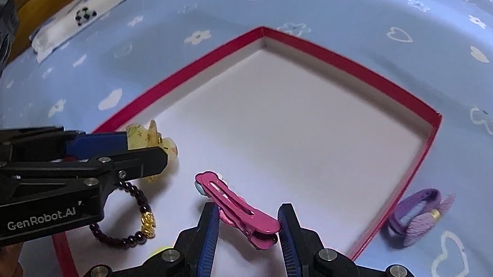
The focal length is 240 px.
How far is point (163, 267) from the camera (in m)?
0.068
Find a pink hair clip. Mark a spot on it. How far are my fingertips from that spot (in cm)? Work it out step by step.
Where the fingertips would meet: pixel (248, 213), depth ≈ 12.9 cm
Pink hair clip: pixel (237, 212), depth ≈ 12.2 cm
Forward = object depth - fingertip depth = 12.2 - 12.9 = -0.7 cm
Right of the fingertips ≈ -0.5 cm
Down from the fingertips ≈ -0.3 cm
Distance = sqrt(forward^2 + right^2 + down^2) = sqrt((-0.7)^2 + (-0.5)^2 + (-0.3)^2) = 0.9 cm
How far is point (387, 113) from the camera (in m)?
0.183
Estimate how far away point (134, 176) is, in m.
0.135
